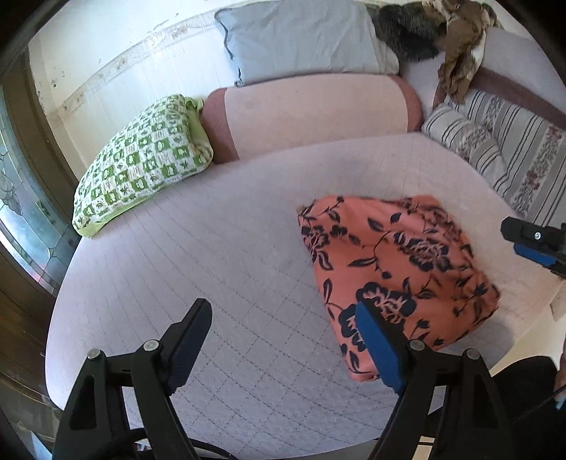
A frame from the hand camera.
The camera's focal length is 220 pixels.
I'd like to know which is nearer the camera: the spot at x=156, y=125 or the spot at x=287, y=343. Reply in plain English.
Of the spot at x=156, y=125 and the spot at x=287, y=343, the camera is closer to the spot at x=287, y=343.
camera to the spot at x=156, y=85 distance pls
Round it. Reply in plain English.
The spot at x=156, y=85 has a depth from the camera of 65 centimeters.
What's the straight distance from the spot at x=156, y=85 over to the spot at x=246, y=285? Round it. Reply in plain English.
The spot at x=246, y=285 lies at a distance from the spot at x=156, y=85 of about 97 centimeters.
